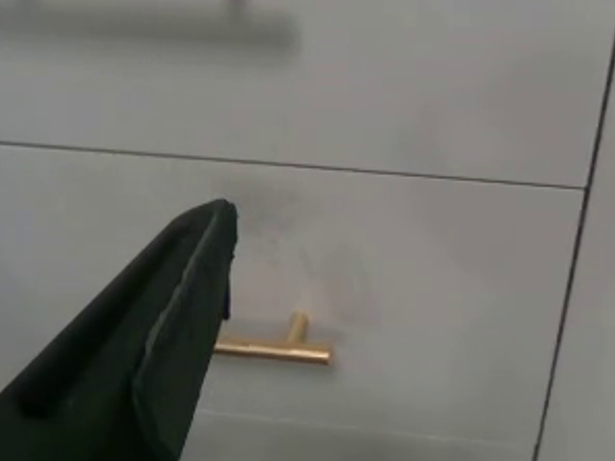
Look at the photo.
What is the depth value of the point at <406, 320>? No need to be exact. Answer in a sentence.
From the look of it, the point at <406, 320> is 39 cm from the camera.

What's the distance to the point at <11, 144> from the camera position? No need to be exact. Answer in a sentence.
Measured from the camera, the point at <11, 144> is 37 cm away.

Please compare the point at <512, 154> and the point at <402, 343> and say which is nearer to the camera. Answer in a sentence.
When the point at <512, 154> and the point at <402, 343> are compared by distance to the camera, the closer is the point at <512, 154>.

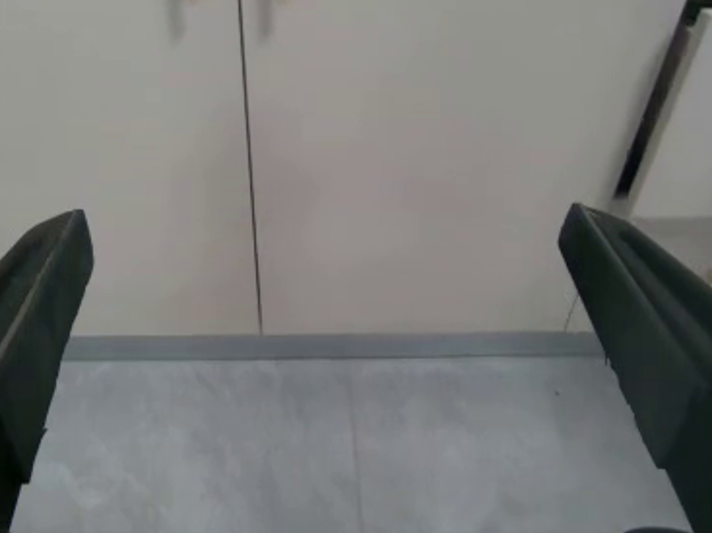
What is the depth value of the point at <617, 173>? No need to be exact. Answer in a sentence.
From the look of it, the point at <617, 173> is 74 cm from the camera.

What's the distance to the point at <588, 446> from the camera position? No need to be exact. Answer in a sentence.
Measured from the camera, the point at <588, 446> is 90 cm away.

